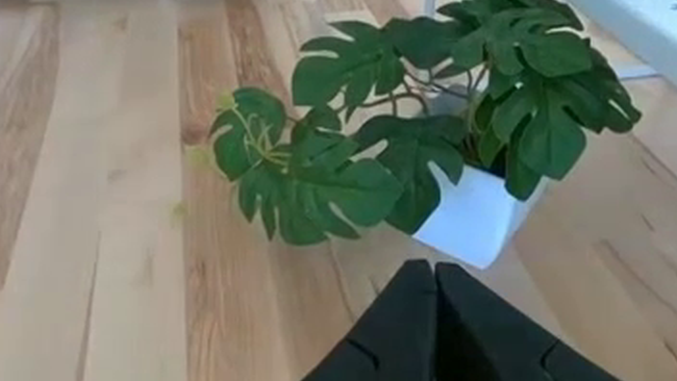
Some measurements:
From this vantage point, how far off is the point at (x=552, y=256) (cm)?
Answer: Approx. 33.5cm.
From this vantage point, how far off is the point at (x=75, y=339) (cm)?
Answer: Approx. 29.5cm.
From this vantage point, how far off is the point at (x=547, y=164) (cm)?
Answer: Approx. 24.2cm.
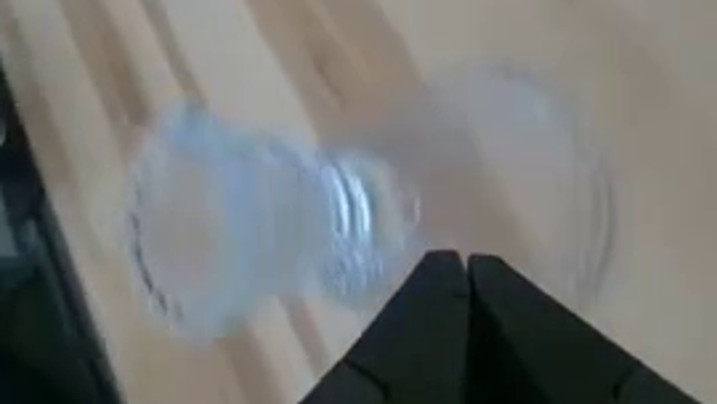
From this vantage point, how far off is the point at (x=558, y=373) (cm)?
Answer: Approx. 7.2cm.
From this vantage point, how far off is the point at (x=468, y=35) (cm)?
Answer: Approx. 20.9cm.
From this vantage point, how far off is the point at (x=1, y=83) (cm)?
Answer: Approx. 38.4cm.
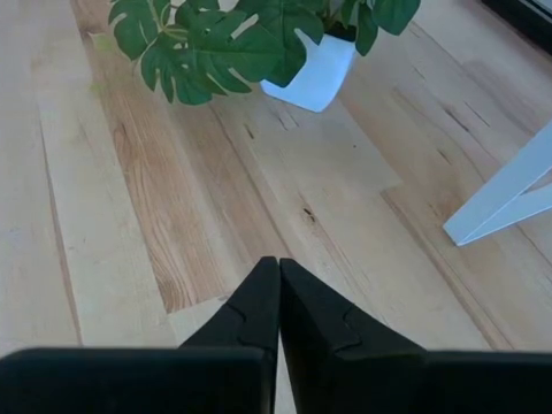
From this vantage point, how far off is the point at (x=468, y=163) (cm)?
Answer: Approx. 28.4cm.
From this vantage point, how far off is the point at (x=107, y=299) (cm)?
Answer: Approx. 19.3cm.
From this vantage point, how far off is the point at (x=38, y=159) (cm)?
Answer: Approx. 23.5cm.
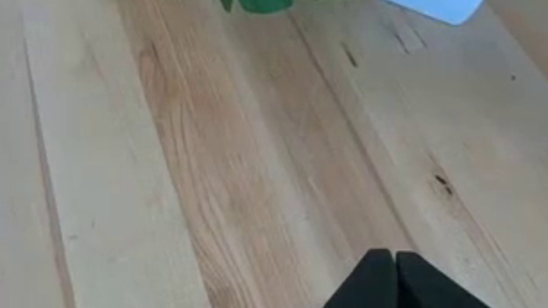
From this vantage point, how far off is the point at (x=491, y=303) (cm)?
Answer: Approx. 20.2cm.
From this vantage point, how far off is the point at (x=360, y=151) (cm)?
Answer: Approx. 24.2cm.
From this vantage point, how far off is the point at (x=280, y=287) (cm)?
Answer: Approx. 20.9cm.
